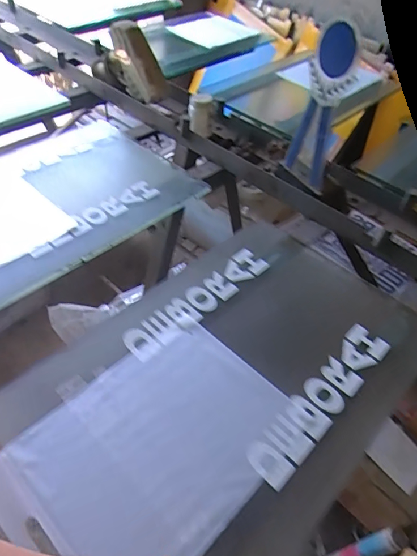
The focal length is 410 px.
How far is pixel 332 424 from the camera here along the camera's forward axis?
0.567 metres

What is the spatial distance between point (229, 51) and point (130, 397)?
1441 millimetres

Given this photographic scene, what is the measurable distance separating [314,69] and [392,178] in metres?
0.408

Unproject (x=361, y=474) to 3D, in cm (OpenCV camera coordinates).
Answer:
(38.8, 49.8, 104.5)

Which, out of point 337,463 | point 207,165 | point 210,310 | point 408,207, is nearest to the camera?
point 337,463

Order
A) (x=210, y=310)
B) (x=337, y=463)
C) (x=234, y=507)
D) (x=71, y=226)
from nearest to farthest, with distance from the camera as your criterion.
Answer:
1. (x=234, y=507)
2. (x=337, y=463)
3. (x=210, y=310)
4. (x=71, y=226)

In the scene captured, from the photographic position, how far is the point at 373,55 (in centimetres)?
185.5

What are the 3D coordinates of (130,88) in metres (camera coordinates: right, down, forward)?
(-0.229, -0.560, 1.216)

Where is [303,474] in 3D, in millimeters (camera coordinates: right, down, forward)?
(121, 249, 524)

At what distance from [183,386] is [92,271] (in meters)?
1.188

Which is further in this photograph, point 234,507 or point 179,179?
point 179,179

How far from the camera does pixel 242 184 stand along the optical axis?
1.565m

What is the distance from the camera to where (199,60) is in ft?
4.898

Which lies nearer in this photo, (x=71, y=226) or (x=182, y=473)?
(x=182, y=473)

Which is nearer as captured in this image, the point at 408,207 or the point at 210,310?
the point at 210,310

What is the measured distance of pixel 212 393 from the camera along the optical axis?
0.588 meters

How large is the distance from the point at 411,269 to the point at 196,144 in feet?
1.981

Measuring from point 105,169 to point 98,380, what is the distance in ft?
1.965

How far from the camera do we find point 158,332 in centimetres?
65.2

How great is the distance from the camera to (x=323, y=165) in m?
0.860

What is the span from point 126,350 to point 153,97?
829 mm

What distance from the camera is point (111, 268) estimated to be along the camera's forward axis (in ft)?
5.705

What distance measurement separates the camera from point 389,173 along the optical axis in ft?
3.440
